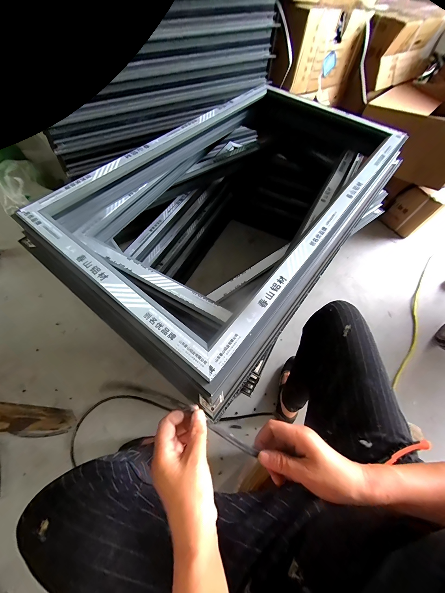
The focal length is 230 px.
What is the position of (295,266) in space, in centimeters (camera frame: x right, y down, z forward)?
(12.4, -5.1, 38.8)

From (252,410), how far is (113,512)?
0.579m

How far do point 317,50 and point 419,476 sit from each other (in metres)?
1.378

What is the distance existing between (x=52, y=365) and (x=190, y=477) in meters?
0.911

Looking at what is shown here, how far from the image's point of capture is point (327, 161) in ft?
2.701

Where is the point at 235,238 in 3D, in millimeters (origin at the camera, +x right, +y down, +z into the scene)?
(72, -315, 1242)

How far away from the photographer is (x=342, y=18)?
0.899m

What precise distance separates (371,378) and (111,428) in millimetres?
806

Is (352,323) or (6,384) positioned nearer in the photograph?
(352,323)

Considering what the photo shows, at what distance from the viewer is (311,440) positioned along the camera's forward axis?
28.6cm

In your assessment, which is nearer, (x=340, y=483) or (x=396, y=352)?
(x=340, y=483)

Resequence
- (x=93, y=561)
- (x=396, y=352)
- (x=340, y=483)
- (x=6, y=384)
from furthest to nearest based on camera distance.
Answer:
1. (x=396, y=352)
2. (x=6, y=384)
3. (x=93, y=561)
4. (x=340, y=483)

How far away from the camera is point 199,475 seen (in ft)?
0.801

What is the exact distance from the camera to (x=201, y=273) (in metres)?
1.192

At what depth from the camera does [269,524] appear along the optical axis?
346 mm

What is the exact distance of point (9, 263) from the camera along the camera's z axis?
104.8cm

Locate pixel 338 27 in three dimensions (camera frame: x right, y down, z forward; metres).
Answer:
(0.470, -1.093, 0.926)

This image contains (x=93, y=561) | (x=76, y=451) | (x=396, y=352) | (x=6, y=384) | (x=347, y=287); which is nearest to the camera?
(x=93, y=561)

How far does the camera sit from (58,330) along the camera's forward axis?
0.943m

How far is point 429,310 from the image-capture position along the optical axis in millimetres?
1065

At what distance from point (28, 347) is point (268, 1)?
4.993ft

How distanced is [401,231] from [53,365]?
6.333 feet

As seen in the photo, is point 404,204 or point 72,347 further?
point 404,204
